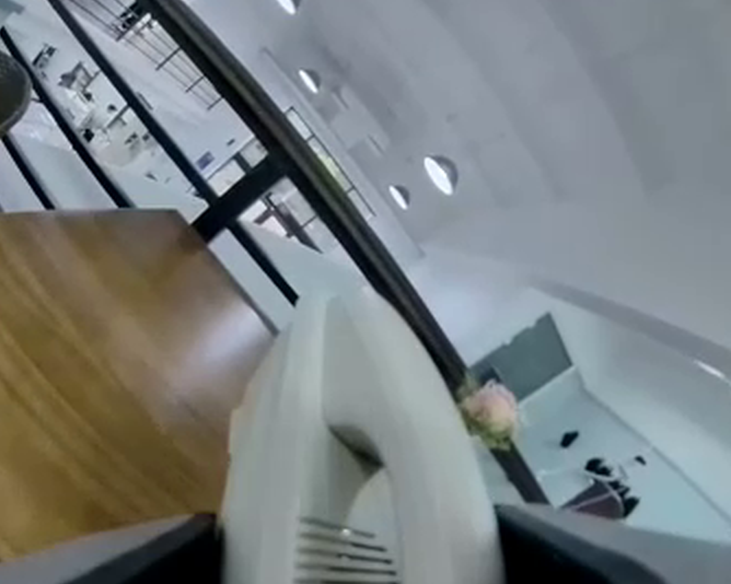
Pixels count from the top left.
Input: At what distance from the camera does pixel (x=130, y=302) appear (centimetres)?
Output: 40.3 cm
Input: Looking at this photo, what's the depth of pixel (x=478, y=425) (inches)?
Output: 27.4 in
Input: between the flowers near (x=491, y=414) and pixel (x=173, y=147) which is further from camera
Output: pixel (x=173, y=147)
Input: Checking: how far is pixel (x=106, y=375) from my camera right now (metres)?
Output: 0.289 m
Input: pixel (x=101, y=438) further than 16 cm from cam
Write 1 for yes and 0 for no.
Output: 1
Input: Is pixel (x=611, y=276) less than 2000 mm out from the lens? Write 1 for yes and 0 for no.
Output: 0
